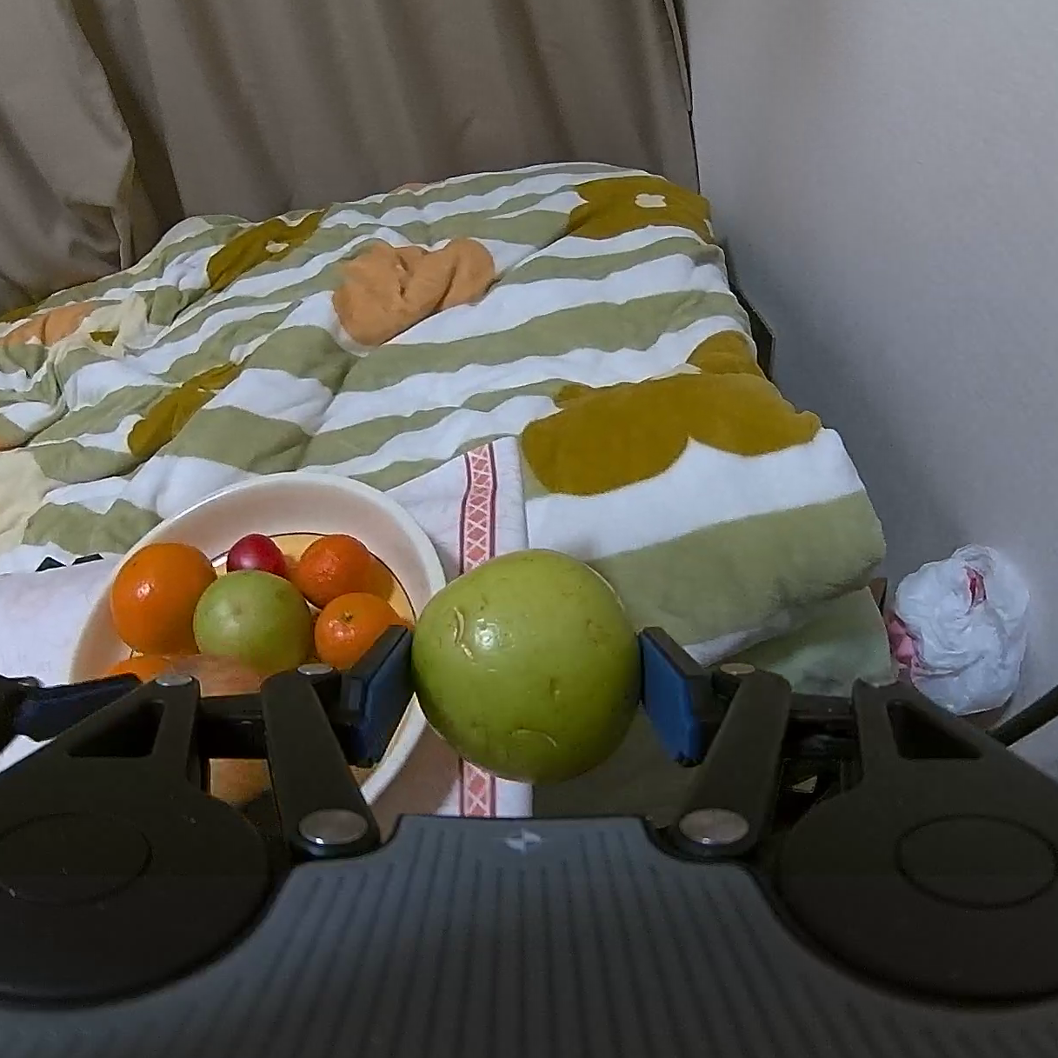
> If my eyes are on the reddish apple at pixel [253, 552] and I'm where the camera is, should I glance left or right to spot the round green apple at pixel [523, 655]?
right
> In the camera view, does sliding the round green apple at pixel [523, 655] toward the reddish apple at pixel [253, 552] mean moving it left or right?
left
> To slide the white plastic bag at pixel [958, 631] to the nearest side edge of the photo, which way should it move, left or right?
right
